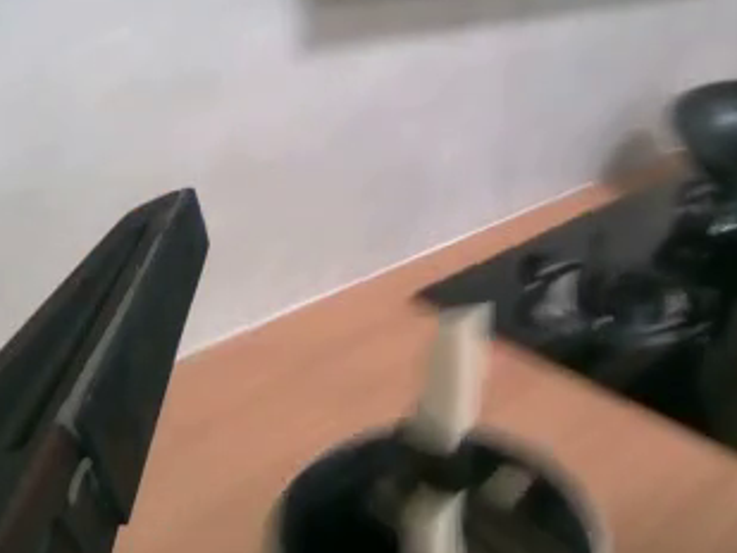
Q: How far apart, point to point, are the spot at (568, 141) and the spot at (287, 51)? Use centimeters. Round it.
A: approx. 59cm
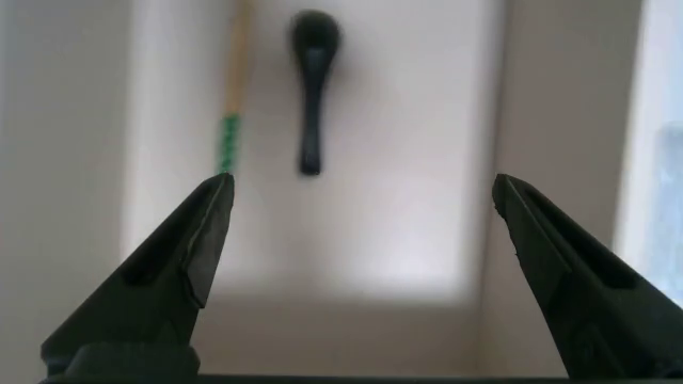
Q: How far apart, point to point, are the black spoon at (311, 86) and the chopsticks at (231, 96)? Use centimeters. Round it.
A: approx. 7cm
